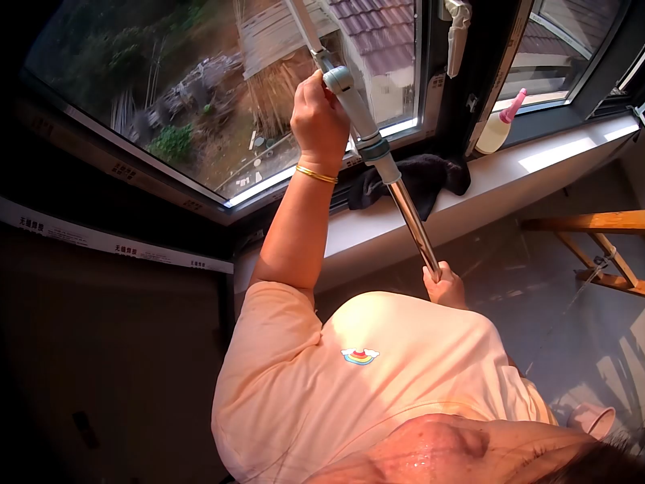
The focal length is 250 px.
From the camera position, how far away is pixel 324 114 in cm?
27.2

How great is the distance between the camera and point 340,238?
59.5 cm

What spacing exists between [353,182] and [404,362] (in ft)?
1.364

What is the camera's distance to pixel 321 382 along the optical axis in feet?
0.656

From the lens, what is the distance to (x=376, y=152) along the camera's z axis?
0.998ft

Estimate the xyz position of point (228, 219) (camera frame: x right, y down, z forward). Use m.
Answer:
(-0.228, -0.055, 0.569)

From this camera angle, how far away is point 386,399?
176 mm

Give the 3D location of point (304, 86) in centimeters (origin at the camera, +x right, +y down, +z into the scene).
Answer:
(-2.9, -19.3, 26.5)

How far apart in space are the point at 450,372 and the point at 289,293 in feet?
0.740

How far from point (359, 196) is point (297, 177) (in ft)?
0.793

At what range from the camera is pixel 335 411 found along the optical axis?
171 mm

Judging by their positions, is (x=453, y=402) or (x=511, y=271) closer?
(x=453, y=402)

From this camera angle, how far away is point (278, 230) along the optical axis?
0.350 metres

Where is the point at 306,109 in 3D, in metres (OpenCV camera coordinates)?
(-0.024, -0.161, 0.271)

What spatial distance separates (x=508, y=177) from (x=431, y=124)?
0.263 metres

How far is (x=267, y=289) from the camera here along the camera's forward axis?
330 millimetres

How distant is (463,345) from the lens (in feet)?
0.771

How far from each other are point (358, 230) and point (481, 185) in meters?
0.335

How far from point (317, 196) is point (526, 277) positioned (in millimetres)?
1963
